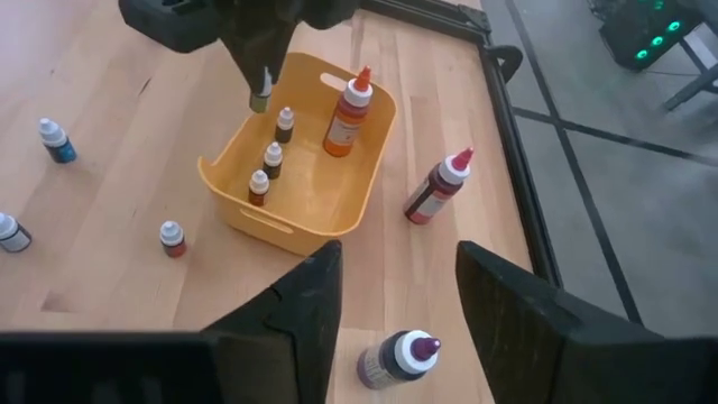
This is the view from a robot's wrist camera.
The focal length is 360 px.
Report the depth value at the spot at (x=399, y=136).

Roughly 0.50 metres

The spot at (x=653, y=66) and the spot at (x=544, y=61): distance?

Roughly 1.24 metres

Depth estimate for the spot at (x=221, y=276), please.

Roughly 0.33 metres

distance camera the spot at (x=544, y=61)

Roughly 2.55 metres

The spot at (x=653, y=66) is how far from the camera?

Roughly 3.01 metres

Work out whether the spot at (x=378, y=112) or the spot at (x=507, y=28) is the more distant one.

The spot at (x=507, y=28)

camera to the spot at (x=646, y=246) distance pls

Roughly 1.80 metres

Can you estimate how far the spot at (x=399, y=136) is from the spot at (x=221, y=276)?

Roughly 0.29 metres

